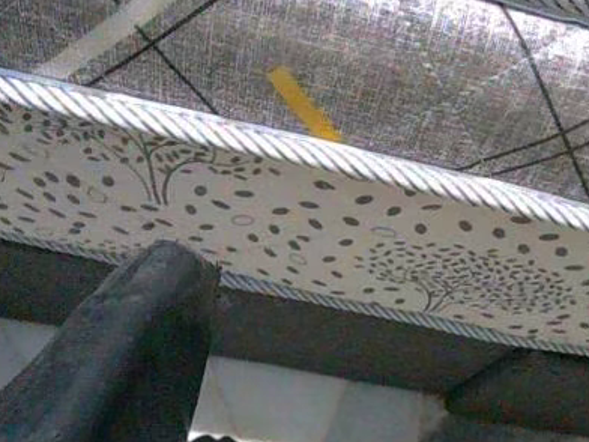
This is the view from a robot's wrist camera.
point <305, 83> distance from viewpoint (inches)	8
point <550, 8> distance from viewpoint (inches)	7
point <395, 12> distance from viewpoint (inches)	7
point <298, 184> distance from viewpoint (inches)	9
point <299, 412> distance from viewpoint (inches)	20
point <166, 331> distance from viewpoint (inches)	3
